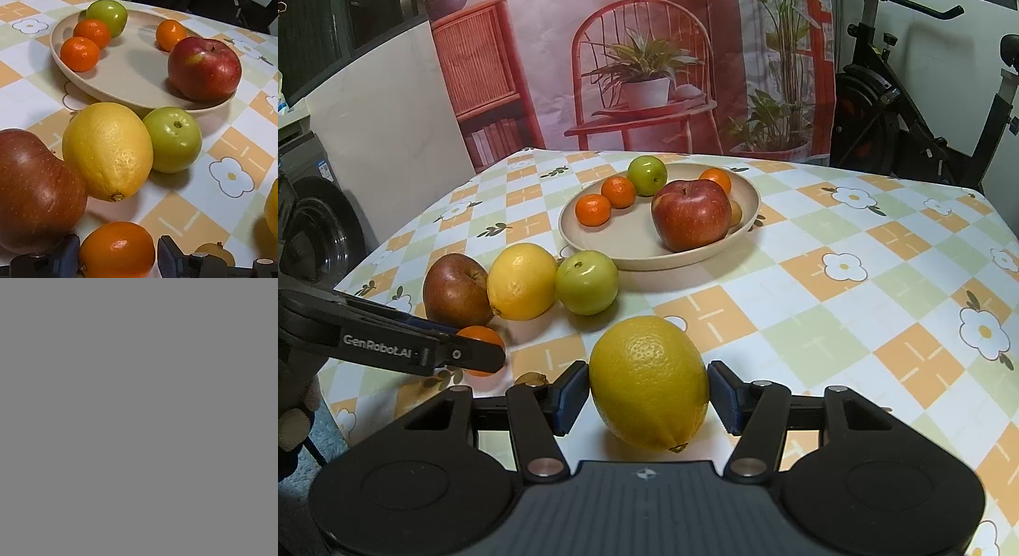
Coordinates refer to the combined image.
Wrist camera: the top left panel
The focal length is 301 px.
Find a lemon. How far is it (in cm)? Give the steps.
Position in the image: (107, 151)
Edge pixels: (82, 110), (138, 190)
Size in pixels = √((138 − 82)² + (190 − 110)²) = 98 px
Physical size ≈ 5.7 cm
Distance from the camera = focal length × physical size / size in pixels = 301 × 5.7 / 98 = 17.5 cm
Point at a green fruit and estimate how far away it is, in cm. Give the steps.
Position in the image: (173, 145)
Edge pixels: (167, 106), (181, 171)
Size in pixels = √((181 − 167)² + (171 − 106)²) = 66 px
Physical size ≈ 4.7 cm
Distance from the camera = focal length × physical size / size in pixels = 301 × 4.7 / 66 = 21.4 cm
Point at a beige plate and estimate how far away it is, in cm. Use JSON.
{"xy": [123, 89], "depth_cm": 27.3}
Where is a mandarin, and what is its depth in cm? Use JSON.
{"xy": [117, 253], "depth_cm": 14.0}
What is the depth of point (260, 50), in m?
0.43
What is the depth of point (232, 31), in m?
0.46
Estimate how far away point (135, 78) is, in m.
0.29
